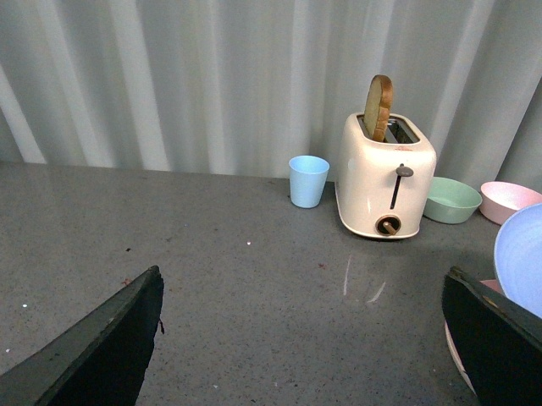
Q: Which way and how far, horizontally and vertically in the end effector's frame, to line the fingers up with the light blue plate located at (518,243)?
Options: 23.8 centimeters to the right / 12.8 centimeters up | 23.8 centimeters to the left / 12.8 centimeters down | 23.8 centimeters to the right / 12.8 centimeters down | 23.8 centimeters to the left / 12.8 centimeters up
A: 23.8 centimeters to the right / 12.8 centimeters down
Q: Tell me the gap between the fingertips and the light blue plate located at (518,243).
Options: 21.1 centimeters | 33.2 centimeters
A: 33.2 centimeters
